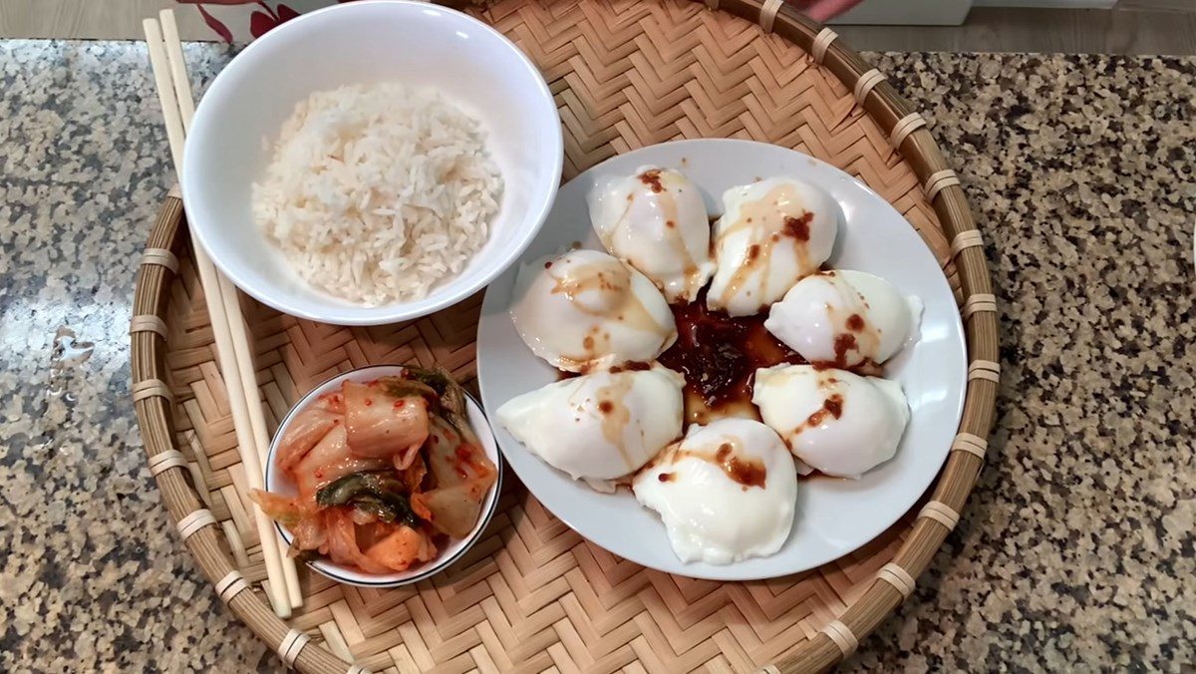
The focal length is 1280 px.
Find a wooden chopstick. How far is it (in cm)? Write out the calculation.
Location: (229, 297)
Opposite edges: (162, 10), (297, 603)
Size in the image = √((297 - 162)² + (603 - 10)²) = 608 px
Physical size ≈ 23.6 cm
Depth = focal length × physical size / size in the image = 1280 × 23.6 / 608 = 49.7 cm
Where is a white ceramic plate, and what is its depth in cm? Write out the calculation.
Location: (818, 499)
Opposite edges: (477, 362), (965, 369)
Size in the image = √((965 - 477)² + (369 - 362)²) = 488 px
Physical size ≈ 18.6 cm
Depth = focal length × physical size / size in the image = 1280 × 18.6 / 488 = 48.8 cm
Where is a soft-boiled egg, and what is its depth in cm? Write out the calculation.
Location: (598, 419)
Opposite edges: (507, 431), (680, 407)
Size in the image = √((680 - 507)² + (431 - 407)²) = 175 px
Physical size ≈ 6.4 cm
Depth = focal length × physical size / size in the image = 1280 × 6.4 / 175 = 46.8 cm
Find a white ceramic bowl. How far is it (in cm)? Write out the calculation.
Location: (449, 549)
Opposite edges: (285, 418), (471, 544)
Size in the image = √((471 - 285)² + (544 - 418)²) = 225 px
Physical size ≈ 8.1 cm
Depth = focal length × physical size / size in the image = 1280 × 8.1 / 225 = 46.1 cm
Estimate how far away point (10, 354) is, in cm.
53.0
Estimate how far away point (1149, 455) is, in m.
0.499
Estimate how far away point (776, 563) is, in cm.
46.1
